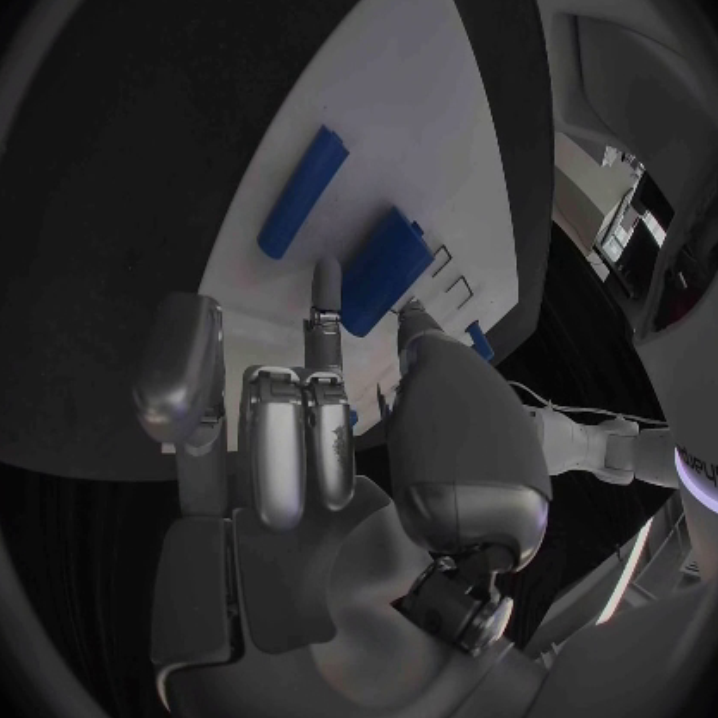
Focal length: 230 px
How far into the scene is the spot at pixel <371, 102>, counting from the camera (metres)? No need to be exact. 0.07 metres.
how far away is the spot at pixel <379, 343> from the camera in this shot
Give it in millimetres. 226 millimetres.
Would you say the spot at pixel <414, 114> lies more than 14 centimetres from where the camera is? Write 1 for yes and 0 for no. 0
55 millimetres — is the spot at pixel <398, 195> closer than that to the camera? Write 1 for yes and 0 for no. 0
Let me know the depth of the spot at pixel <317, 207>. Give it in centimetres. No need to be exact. 10 centimetres.
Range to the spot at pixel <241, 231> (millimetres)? 93 millimetres.
